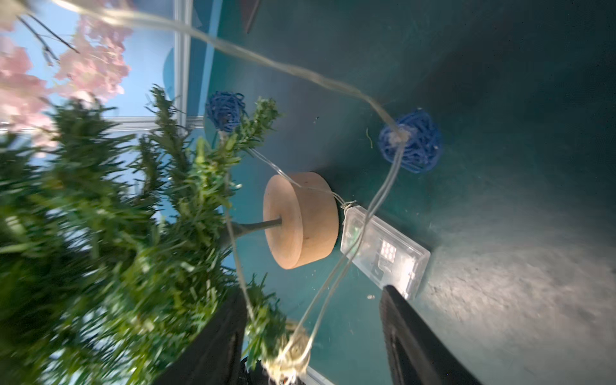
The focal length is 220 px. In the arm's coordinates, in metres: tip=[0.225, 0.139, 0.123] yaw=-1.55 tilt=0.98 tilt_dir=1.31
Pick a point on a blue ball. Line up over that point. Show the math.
Blue ball: pixel (422, 162)
Spot straight below the gripper: (446, 234)
Offset right in the picture ≈ -0.020 m
Offset up in the picture ≈ 0.048 m
Picture right, in the arm's axes = (cos(yaw), sin(yaw)) = (cos(-1.55), sin(-1.55)) = (0.021, -1.000)
Picture up, in the arm's axes = (-sin(yaw), cos(yaw)) = (1.000, 0.021)
Move = offset right × picture right + offset up × picture up = -0.020 × (0.021, -1.000) + 0.048 × (1.000, 0.021) = (0.048, 0.021) m
New position = tip + move = (0.225, 0.139) + (0.048, 0.021) = (0.273, 0.160) m
Length of the move = √(0.048² + 0.021²) = 0.052 m
Already lined up (within 0.02 m)? 0.052 ≥ 0.02, so no
